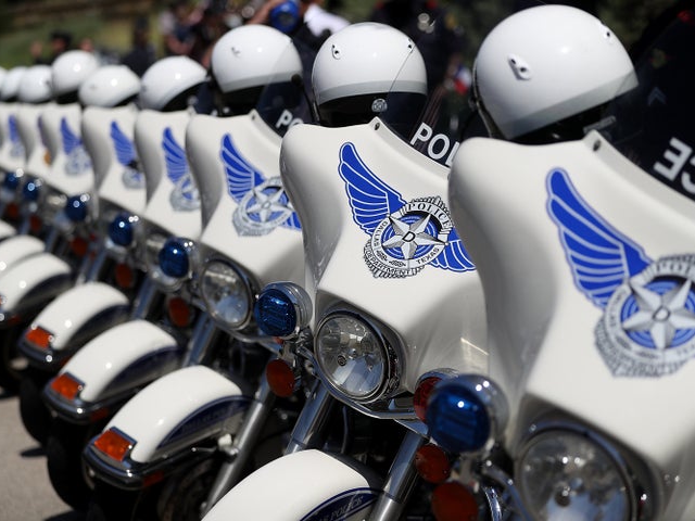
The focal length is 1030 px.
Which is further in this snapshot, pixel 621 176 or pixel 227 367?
pixel 227 367

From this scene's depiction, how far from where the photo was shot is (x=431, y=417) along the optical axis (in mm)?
2093

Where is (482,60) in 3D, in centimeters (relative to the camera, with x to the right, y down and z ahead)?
(32, -47, 242)

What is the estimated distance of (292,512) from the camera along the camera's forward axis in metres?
2.57

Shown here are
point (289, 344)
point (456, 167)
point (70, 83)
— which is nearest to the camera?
point (456, 167)

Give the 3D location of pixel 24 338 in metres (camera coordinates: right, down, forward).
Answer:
(-1.37, 0.33, 4.39)

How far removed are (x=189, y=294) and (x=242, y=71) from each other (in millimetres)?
880

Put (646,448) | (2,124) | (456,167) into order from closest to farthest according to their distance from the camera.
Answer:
(646,448), (456,167), (2,124)

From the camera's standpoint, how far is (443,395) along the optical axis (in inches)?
81.5

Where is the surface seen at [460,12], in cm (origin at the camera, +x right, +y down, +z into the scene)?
(35, -77, 318)

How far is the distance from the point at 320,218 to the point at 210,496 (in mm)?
1075

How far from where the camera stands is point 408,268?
2.61 m

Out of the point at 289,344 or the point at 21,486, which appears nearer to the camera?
the point at 289,344

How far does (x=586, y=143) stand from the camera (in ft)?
7.15

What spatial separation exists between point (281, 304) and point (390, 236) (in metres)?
0.37

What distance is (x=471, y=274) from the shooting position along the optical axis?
261 cm

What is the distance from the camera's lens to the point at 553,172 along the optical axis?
2.14 m

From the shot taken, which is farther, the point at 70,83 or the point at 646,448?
the point at 70,83

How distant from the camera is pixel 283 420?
11.6ft

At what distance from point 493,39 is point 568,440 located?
0.98m

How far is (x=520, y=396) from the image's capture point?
6.70ft

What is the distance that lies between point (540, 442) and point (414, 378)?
643mm

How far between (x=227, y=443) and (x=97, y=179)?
82.9 inches
